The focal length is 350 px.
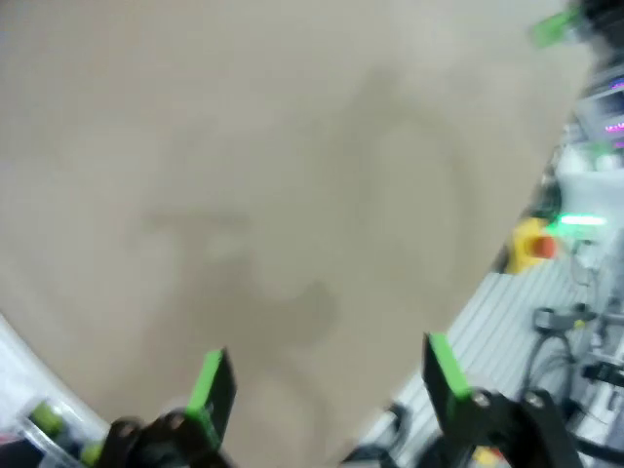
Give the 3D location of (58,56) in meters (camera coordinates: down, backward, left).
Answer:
(-0.162, -0.224, 0.225)

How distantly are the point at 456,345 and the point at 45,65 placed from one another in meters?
0.64

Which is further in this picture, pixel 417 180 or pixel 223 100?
pixel 417 180

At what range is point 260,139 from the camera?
282 millimetres

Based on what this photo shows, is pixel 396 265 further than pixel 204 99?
Yes

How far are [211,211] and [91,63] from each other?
172 mm

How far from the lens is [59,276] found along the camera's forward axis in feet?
0.75

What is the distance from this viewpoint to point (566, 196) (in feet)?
1.84

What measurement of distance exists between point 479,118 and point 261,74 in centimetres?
24.7

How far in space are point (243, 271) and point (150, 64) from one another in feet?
0.63

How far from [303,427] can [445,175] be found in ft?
0.92

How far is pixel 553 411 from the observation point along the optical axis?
7.7cm

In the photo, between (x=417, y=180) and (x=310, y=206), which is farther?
(x=417, y=180)

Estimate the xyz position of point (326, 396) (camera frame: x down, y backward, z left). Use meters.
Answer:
(0.142, -0.300, -0.012)

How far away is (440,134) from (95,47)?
0.34 meters

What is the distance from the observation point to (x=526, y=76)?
39.4 centimetres

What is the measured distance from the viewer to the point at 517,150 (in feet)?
1.24

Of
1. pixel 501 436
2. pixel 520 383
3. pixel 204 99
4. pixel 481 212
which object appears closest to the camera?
pixel 501 436

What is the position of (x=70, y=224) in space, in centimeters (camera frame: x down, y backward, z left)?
(-1.1, -23.3, 18.9)

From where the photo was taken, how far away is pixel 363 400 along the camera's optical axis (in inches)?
12.29

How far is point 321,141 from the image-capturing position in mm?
298

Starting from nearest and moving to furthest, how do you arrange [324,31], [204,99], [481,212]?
[204,99], [324,31], [481,212]

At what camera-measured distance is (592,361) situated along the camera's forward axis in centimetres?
61.3
